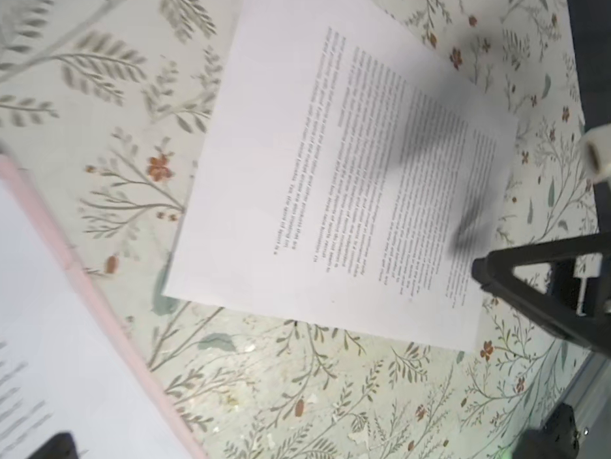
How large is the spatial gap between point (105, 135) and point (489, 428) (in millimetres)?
419

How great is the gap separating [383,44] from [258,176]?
0.137 metres

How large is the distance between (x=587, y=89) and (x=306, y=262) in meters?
0.484

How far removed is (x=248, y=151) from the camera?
0.255 meters

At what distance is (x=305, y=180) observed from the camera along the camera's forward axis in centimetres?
28.1

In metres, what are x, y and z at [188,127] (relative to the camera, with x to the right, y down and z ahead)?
(-0.063, -0.052, 0.232)

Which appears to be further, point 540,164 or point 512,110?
point 540,164

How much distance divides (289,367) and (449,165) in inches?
7.97

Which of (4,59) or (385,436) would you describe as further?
(385,436)

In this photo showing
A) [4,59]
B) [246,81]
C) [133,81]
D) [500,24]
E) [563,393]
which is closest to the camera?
[4,59]

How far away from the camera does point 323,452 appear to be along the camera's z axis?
1.021 feet

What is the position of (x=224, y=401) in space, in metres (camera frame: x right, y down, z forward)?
(-0.048, 0.093, 0.261)

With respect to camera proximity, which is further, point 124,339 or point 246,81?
point 246,81

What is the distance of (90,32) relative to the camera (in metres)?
0.200

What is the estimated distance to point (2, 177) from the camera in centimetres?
18.5

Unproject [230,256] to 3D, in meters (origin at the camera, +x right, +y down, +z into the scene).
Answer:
(-0.044, 0.014, 0.254)

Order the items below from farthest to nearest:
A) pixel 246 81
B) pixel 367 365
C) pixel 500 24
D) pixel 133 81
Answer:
pixel 500 24 → pixel 367 365 → pixel 246 81 → pixel 133 81

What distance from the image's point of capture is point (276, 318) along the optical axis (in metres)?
0.278

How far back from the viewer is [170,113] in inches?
8.89

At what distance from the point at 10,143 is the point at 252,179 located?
0.397 ft

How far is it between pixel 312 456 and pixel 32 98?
0.261m

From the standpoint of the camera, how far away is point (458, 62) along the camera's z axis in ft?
1.196

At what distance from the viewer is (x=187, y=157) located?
0.766ft
